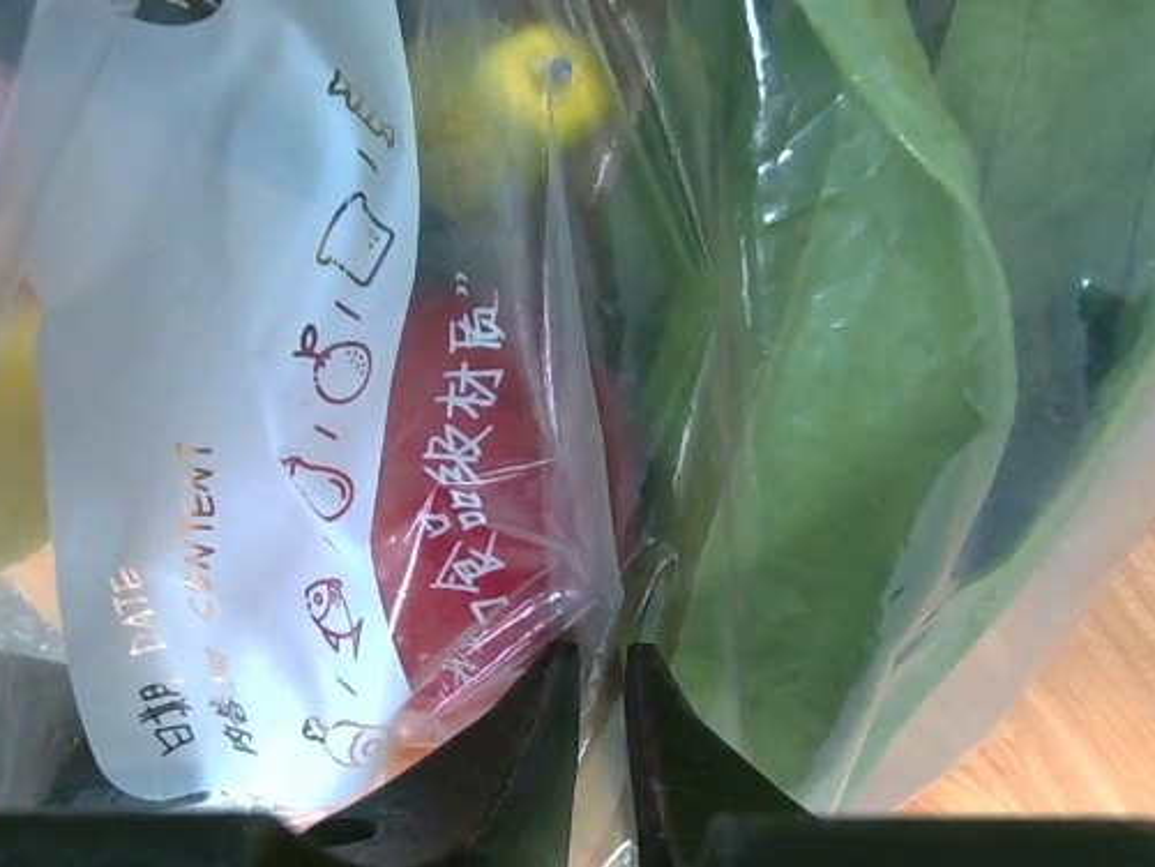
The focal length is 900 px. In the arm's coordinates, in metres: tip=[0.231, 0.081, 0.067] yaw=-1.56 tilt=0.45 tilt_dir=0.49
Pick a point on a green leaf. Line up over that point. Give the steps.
Green leaf: pixel (877, 393)
Going straight down, the gripper lands at: (600, 665)
Gap right in the image ≈ 0.040 m
Gap up in the image ≈ 0.039 m
Image right, in the arm's axes = (cos(yaw), sin(yaw)) = (cos(-1.56), sin(-1.56)) = (0.011, -1.000)
Image up, in the arm's axes = (-sin(yaw), cos(yaw)) = (1.000, 0.011)
Move = gap right * image right + gap up * image up = 0.040 * (0.011, -1.000) + 0.039 * (1.000, 0.011) = (0.039, -0.040) m
Goal = tip + move = (0.231, 0.081) + (0.039, -0.040) = (0.270, 0.041) m
Distance to move = sqrt(0.039^2 + (-0.040)^2) = 0.056 m
Lined up to begin with (within 0.02 m)? 0.056 >= 0.02, so no
